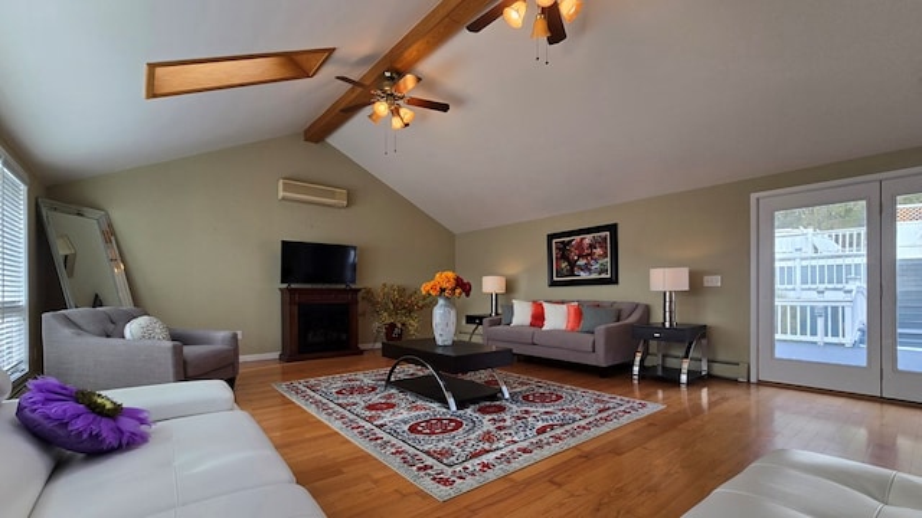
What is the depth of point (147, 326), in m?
3.486
